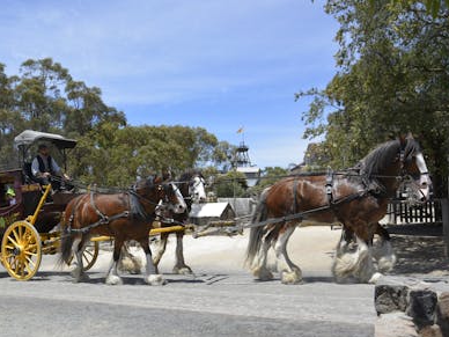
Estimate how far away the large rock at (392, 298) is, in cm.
402.0
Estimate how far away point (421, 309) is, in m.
3.848
